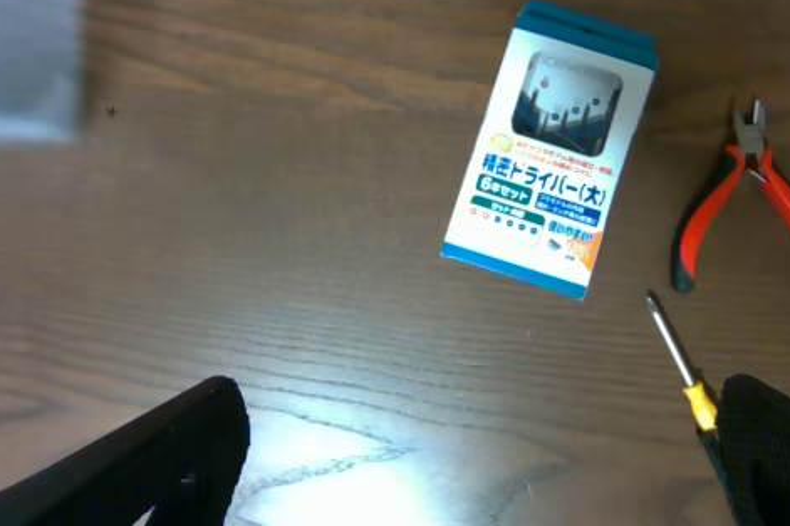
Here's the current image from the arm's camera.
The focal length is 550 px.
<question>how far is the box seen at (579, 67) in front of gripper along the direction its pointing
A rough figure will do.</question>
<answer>~0.21 meters.</answer>
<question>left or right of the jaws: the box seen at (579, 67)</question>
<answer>Right.</answer>
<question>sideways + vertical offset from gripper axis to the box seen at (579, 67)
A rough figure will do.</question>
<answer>0.05 meters right, 0.03 meters up.</answer>
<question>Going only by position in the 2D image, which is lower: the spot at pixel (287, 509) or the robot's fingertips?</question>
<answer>The spot at pixel (287, 509).</answer>
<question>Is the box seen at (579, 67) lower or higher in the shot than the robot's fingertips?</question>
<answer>Higher.</answer>
